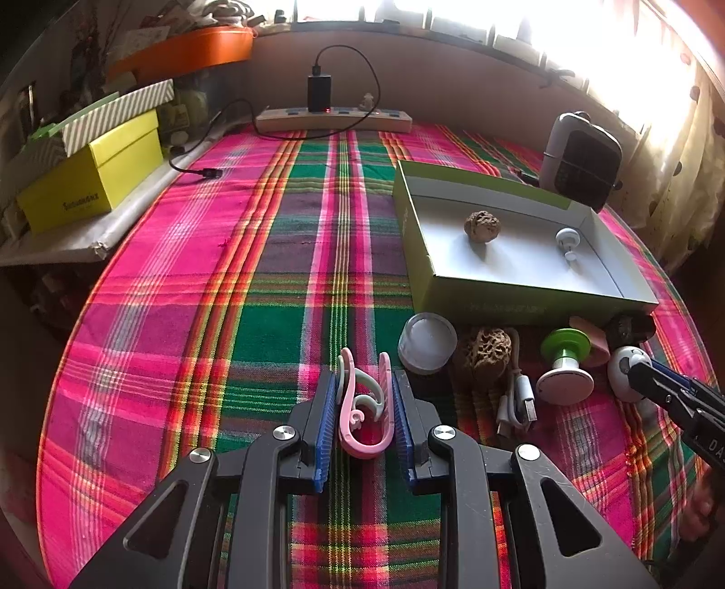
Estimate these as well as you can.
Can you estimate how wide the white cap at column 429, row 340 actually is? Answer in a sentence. The white cap at column 429, row 340 measures 1.0 in across.
